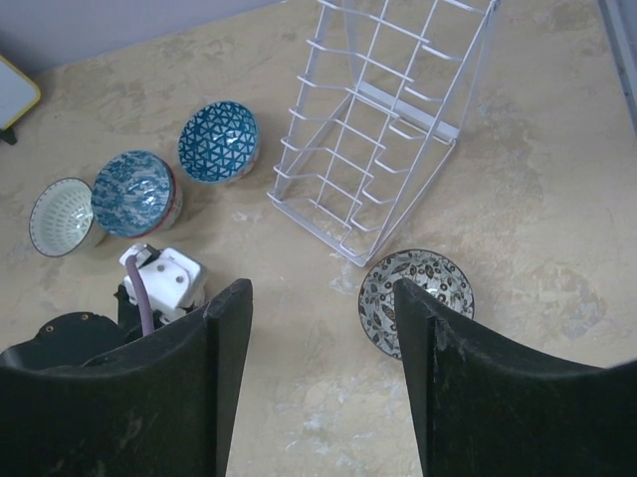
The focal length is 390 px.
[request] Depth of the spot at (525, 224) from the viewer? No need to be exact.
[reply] Close to 45cm.
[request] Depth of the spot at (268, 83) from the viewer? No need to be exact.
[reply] Close to 58cm.
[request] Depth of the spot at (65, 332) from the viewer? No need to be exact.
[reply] Close to 26cm.
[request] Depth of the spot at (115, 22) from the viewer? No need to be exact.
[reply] Close to 63cm.
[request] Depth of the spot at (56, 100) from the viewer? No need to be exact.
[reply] Close to 69cm.
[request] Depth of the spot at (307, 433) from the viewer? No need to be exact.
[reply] Close to 46cm.
